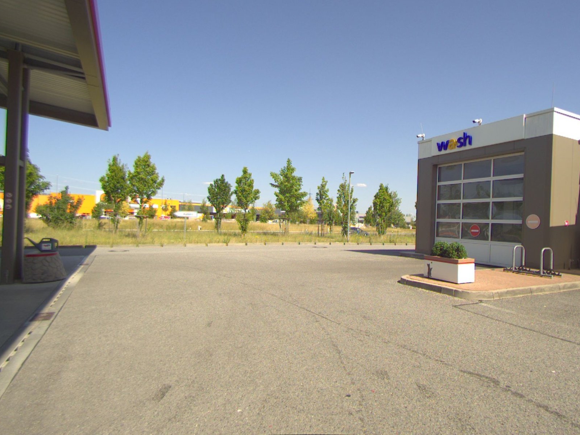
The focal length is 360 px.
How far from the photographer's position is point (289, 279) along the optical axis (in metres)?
8.15

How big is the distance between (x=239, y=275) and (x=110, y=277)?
9.66 ft

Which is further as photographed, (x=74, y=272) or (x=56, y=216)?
(x=56, y=216)

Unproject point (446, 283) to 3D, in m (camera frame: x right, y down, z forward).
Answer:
(3.10, 1.26, 6.88)

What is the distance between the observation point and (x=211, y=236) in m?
24.0

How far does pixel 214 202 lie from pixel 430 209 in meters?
22.9

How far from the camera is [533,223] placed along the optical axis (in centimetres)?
990

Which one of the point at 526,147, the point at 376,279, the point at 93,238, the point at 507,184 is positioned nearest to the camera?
the point at 376,279

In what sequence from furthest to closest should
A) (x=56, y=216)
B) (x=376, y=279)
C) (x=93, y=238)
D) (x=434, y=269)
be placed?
(x=56, y=216) > (x=93, y=238) > (x=376, y=279) > (x=434, y=269)

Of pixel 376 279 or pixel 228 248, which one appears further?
pixel 228 248

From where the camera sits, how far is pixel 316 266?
34.4 feet

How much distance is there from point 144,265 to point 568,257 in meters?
12.2

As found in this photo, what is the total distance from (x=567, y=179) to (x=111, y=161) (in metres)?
27.8

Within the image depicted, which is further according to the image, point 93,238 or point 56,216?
point 56,216

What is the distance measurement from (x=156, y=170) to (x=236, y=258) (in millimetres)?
13696

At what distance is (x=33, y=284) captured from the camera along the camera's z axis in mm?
7531

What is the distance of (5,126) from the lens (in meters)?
7.78

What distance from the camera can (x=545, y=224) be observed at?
31.5 feet

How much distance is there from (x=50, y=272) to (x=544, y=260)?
492 inches

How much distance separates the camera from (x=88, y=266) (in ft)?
33.4

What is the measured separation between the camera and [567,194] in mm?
9976

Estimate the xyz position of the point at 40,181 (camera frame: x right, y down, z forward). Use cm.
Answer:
(-1772, -246, 2670)

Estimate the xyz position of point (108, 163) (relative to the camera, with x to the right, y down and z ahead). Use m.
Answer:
(-13.40, -3.83, 27.43)
